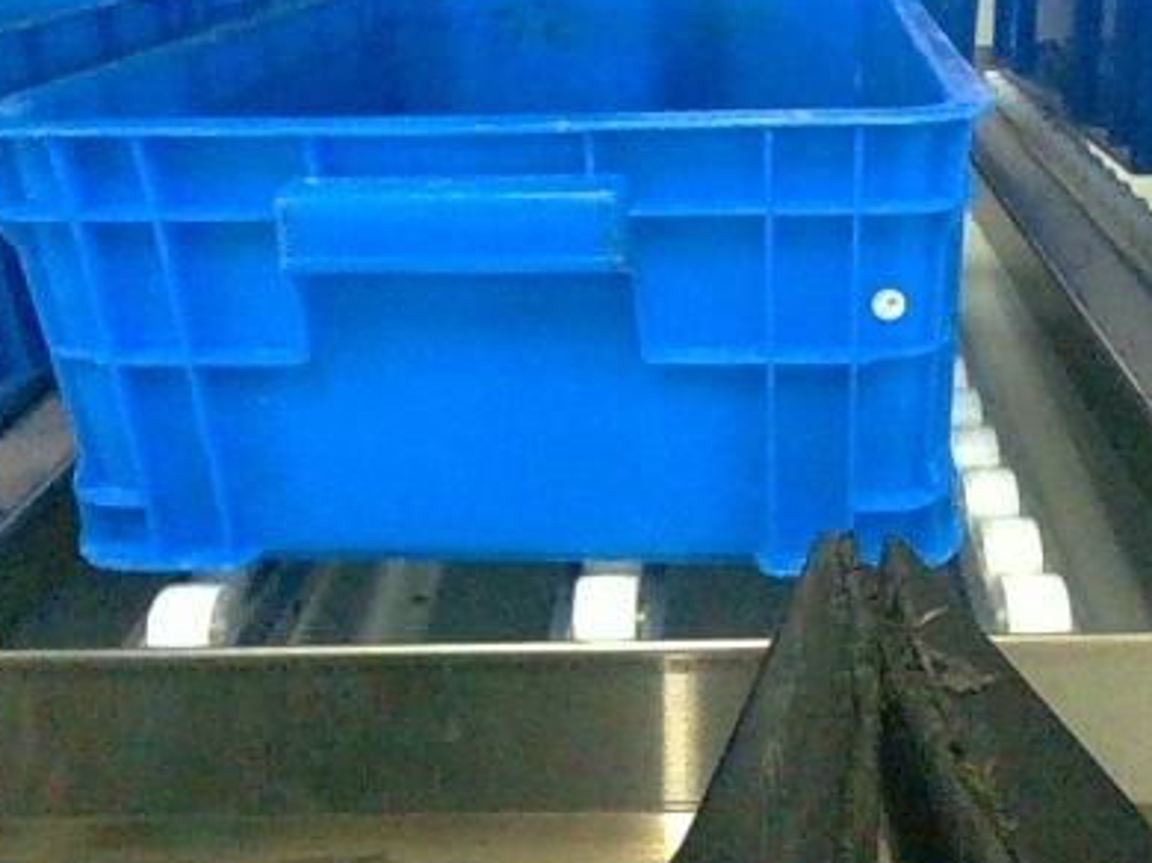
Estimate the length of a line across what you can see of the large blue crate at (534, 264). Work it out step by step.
Physical size ~ 29.8 cm
Opposite edges: (24, 262), (957, 267)
Size in pixels = sqrt((957 - 24)**2 + (267 - 262)**2) = 933 px
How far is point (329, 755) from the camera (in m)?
0.357
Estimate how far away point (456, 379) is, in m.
0.383
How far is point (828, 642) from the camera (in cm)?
8.2
